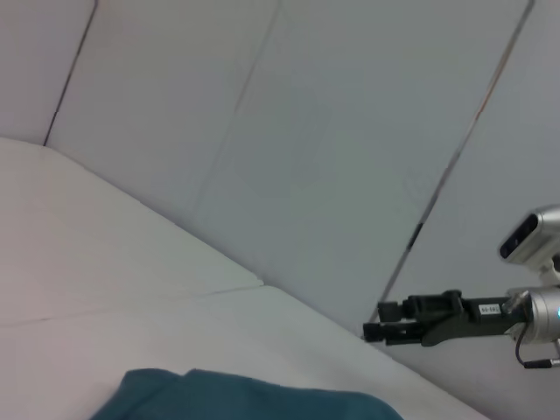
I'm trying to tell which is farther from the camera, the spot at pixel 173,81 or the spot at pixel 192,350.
The spot at pixel 173,81
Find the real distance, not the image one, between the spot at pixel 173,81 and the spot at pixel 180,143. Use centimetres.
12.0 cm
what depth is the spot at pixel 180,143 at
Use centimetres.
101.2 cm
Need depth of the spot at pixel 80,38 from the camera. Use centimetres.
109.6 cm
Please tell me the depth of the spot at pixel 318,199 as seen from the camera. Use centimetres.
88.5 cm
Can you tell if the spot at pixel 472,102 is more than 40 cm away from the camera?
Yes
